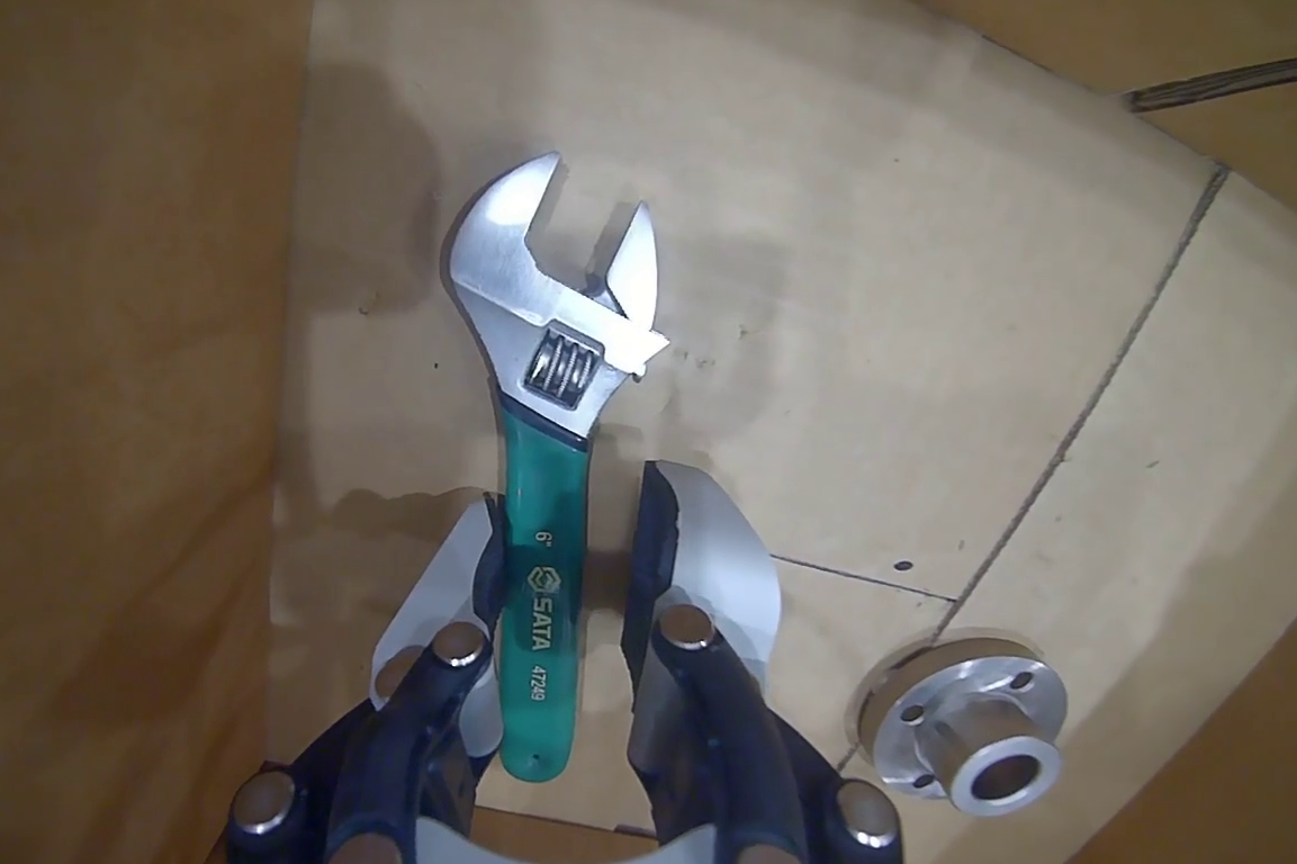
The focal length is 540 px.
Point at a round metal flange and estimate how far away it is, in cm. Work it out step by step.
Location: (958, 729)
Opposite edges: (862, 684), (1057, 749)
Size in the image = √((1057 - 862)² + (749 - 684)²) = 206 px
True size ≈ 5.3 cm
Distance = focal length × true size / size in the image = 540 × 5.3 / 206 = 13.9 cm
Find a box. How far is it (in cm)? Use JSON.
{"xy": [893, 219], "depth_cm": 10.3}
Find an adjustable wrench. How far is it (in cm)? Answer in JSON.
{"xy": [542, 566], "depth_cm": 12.6}
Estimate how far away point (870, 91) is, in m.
0.094
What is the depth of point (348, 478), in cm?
12.7
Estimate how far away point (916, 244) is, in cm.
10.5
